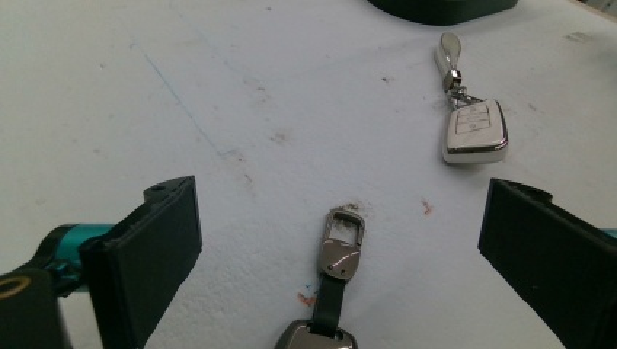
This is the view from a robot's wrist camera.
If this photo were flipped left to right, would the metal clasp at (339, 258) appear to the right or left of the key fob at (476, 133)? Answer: Right.
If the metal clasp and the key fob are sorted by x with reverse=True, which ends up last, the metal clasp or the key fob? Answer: The metal clasp.
